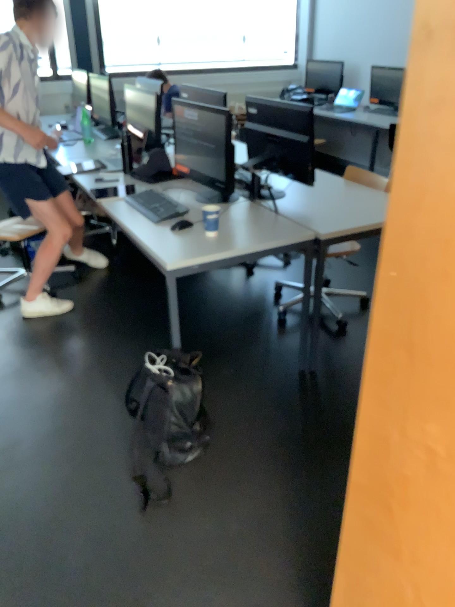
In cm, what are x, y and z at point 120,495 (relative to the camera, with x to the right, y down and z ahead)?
(-39, 73, 189)

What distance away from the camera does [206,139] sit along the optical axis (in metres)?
2.64

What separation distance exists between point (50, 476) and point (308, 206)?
1713 mm

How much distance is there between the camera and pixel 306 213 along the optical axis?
2539 mm

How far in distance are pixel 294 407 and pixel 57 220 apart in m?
1.67

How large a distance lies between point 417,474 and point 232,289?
271 centimetres

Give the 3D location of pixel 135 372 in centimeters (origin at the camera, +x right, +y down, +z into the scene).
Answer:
(-38, 31, 212)

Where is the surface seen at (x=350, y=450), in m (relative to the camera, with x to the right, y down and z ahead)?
(0.22, 0.27, 0.89)

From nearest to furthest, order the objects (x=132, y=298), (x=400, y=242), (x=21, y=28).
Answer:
(x=400, y=242)
(x=21, y=28)
(x=132, y=298)

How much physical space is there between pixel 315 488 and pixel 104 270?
2387 mm

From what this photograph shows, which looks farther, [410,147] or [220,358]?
[220,358]

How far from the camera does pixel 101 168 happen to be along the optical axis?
3.38 meters

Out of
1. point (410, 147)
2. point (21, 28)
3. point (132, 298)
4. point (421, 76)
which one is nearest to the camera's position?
point (421, 76)

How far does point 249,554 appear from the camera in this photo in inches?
65.6

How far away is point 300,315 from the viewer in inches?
99.0

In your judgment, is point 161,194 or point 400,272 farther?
point 161,194

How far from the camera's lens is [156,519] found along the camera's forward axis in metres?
1.79

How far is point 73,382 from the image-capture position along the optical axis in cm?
252

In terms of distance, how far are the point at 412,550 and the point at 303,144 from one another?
220cm

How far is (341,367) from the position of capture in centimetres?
257

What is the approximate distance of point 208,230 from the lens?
230cm

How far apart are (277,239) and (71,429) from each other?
1214 mm

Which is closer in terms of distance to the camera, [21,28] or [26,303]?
[21,28]
